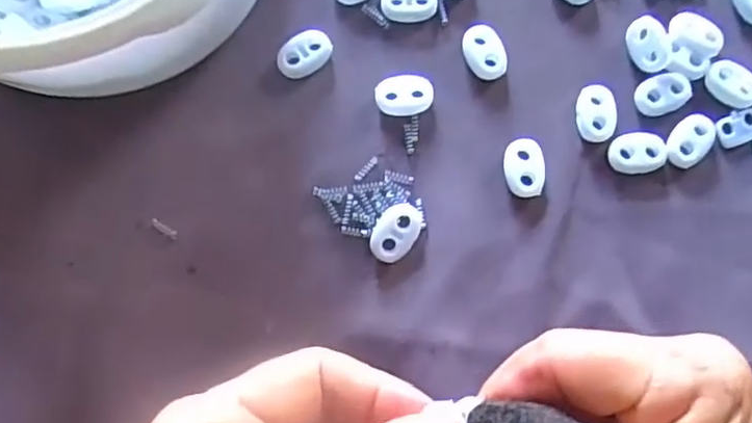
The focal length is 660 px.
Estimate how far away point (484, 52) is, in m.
0.26
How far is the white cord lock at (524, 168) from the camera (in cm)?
25.6
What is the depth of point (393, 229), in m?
0.24
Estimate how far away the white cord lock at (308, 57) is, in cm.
26.1
